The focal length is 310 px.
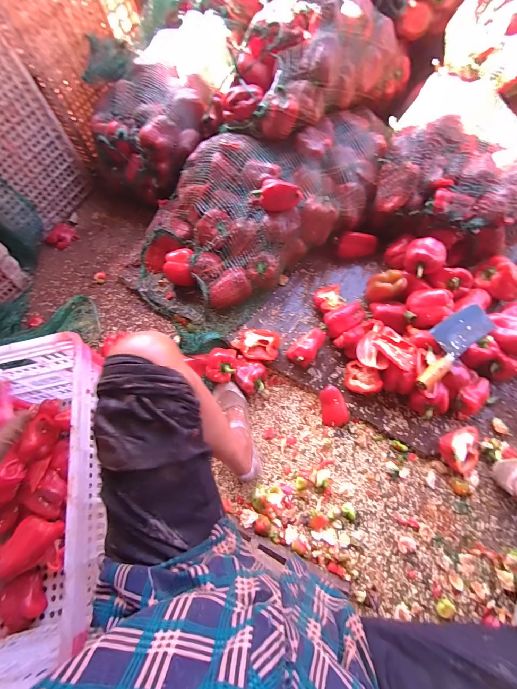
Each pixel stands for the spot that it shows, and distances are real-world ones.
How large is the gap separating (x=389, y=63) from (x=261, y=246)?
67.5 centimetres

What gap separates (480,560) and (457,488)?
13.8cm

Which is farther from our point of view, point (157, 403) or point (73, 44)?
point (73, 44)

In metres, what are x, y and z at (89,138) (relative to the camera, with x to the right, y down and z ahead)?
(-0.615, -0.750, 1.122)

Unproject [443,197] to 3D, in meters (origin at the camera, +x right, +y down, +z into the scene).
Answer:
(0.463, -0.368, 0.773)

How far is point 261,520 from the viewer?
0.67 metres

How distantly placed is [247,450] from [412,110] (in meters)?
1.03

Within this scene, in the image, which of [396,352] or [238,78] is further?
[238,78]

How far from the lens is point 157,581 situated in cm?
34.8

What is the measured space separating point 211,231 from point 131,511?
69.6cm

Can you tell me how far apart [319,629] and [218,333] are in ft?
2.10

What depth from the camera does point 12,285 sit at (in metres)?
0.95

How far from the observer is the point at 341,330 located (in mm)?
789

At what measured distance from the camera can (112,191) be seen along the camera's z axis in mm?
1072

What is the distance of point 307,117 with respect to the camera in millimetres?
832

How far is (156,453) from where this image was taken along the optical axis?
370 millimetres

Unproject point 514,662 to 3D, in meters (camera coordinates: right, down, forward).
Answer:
(0.277, 0.345, 0.335)

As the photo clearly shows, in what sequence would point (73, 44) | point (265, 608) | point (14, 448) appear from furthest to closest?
point (73, 44) > point (14, 448) > point (265, 608)

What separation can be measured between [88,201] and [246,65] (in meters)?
0.72

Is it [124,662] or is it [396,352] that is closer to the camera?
[124,662]

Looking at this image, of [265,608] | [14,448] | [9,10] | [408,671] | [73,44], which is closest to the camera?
[265,608]

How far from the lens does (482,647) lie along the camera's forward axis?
0.36 meters

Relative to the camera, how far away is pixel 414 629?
0.40 meters
